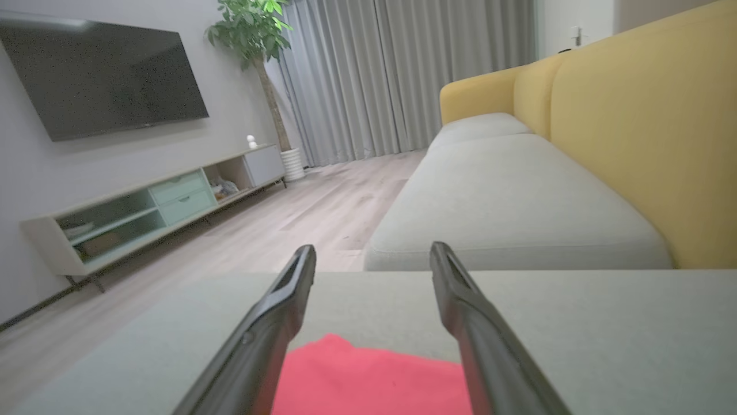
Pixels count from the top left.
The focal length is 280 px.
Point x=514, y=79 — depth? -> Maybe 2260 mm.
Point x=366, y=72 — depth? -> Maybe 3458 mm.
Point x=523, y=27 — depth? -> Maybe 2850 mm.
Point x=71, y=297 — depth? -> Maybe 1644 mm.
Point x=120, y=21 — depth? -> Maybe 1963 mm.
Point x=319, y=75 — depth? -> Maybe 3643 mm.
